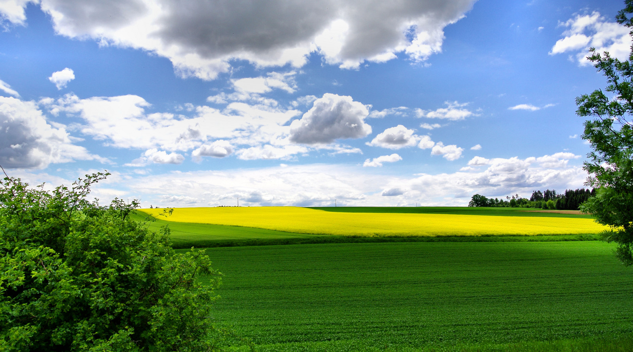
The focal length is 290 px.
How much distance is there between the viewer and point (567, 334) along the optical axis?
7672 millimetres

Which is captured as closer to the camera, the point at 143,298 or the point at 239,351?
the point at 143,298

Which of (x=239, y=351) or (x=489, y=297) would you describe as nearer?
(x=239, y=351)

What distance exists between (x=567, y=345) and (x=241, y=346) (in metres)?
7.86

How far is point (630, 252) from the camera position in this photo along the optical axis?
26.7 feet

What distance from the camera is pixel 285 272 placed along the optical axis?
1391cm

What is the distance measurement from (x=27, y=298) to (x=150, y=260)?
53.8 inches

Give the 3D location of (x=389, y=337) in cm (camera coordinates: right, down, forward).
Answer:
(187, 414, 748)

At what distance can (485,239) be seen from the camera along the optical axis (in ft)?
80.7

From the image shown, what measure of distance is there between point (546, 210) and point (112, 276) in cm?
9058

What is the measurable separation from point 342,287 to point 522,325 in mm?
5859

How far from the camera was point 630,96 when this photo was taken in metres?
7.91

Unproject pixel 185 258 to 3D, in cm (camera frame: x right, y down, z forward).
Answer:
(-204, 128, 453)

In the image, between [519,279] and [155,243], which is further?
[519,279]

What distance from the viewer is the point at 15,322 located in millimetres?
3236

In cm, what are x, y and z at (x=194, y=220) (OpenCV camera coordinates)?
(-1923, 696, 4581)

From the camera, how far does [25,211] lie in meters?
4.27

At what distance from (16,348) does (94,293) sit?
75 cm

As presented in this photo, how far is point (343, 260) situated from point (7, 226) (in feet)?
46.6

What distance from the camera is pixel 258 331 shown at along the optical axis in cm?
776

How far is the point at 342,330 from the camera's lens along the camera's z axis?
308 inches

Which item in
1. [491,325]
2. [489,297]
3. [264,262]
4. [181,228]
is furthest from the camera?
[181,228]

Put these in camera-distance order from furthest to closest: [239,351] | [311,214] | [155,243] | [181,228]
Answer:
[311,214] → [181,228] → [239,351] → [155,243]
